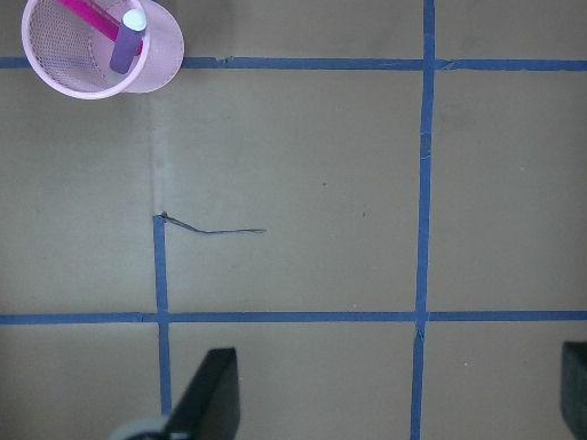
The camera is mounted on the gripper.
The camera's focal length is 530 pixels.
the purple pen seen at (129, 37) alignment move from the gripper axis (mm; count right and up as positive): (-170, 123)
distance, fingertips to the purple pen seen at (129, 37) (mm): 305
